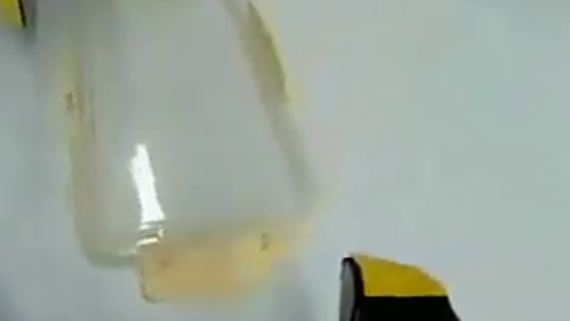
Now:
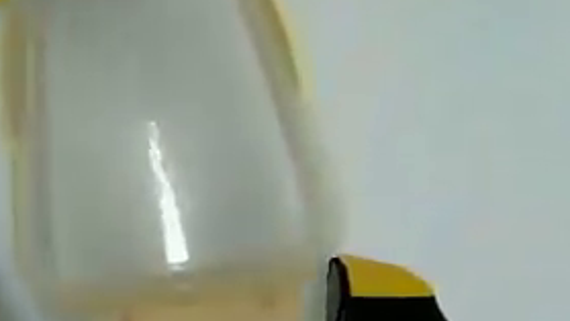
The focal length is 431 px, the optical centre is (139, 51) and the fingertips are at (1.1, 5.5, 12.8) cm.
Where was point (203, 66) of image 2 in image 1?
[207, 84]
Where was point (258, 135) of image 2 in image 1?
[255, 138]
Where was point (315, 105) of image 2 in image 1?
[306, 128]
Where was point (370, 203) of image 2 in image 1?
[355, 202]
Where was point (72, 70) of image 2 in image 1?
[85, 88]
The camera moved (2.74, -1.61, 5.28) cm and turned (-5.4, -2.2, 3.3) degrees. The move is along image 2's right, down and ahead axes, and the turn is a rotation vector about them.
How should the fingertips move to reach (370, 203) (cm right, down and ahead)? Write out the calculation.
Same point in image 1: (355, 202)
Lens distortion: too large to triangulate
Estimated depth ≈ 13.4 cm
Right of the camera ≈ 8.4 cm
Down from the camera ≈ 5.5 cm
From the fingertips = (right, down, depth) - fingertips = (8.4, 5.5, 13.4) - (1.1, 5.5, 12.8) = (7.3, 0.0, 0.6) cm
Is that point where the fingertips would close? no
